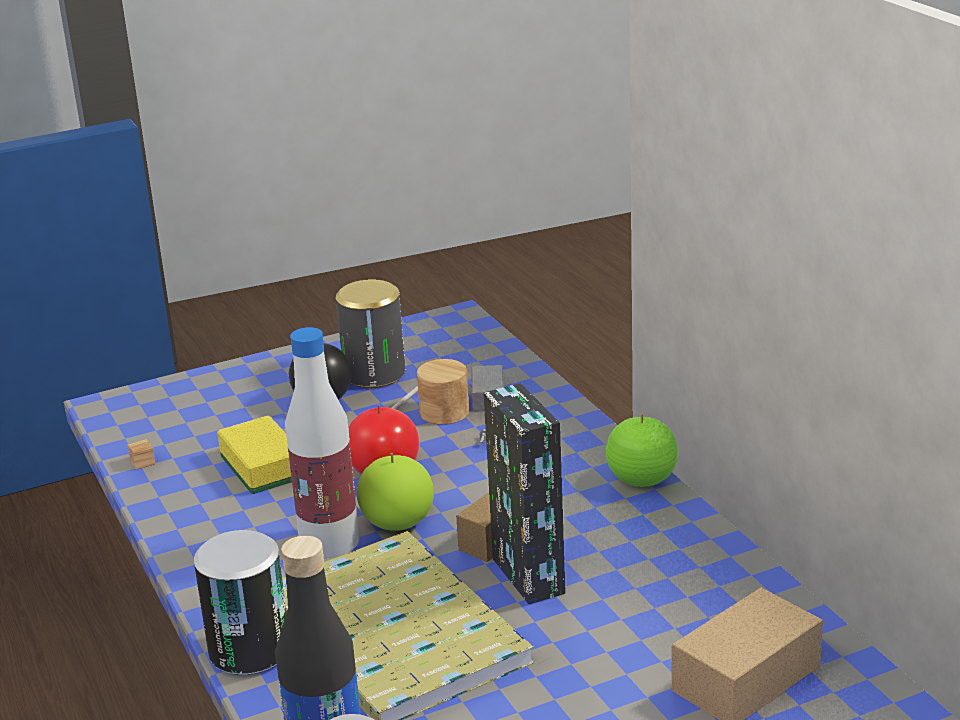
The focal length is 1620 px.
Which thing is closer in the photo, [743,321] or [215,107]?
[743,321]

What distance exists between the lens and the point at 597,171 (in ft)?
13.935

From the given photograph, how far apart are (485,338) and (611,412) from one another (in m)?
1.402

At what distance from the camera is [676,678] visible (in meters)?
1.382

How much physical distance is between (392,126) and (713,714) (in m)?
2.798

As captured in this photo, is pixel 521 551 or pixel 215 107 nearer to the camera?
pixel 521 551

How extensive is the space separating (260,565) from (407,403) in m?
0.499

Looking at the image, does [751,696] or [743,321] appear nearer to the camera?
[751,696]

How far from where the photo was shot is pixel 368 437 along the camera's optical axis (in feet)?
5.525

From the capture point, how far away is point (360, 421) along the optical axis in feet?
5.577

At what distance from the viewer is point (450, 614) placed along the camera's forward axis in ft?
4.845

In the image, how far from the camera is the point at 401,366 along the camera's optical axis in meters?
1.916

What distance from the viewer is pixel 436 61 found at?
395.7cm

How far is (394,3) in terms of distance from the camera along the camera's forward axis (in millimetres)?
3857

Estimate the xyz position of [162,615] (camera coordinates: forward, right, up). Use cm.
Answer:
(282.4, -55.2, -44.4)

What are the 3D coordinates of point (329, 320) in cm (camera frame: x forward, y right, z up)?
(383.8, -35.5, 9.3)

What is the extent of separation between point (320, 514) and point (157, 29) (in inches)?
92.95
